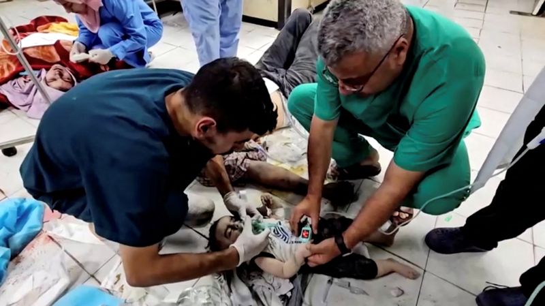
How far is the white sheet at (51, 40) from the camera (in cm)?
200.4
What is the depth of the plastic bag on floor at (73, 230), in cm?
127.5
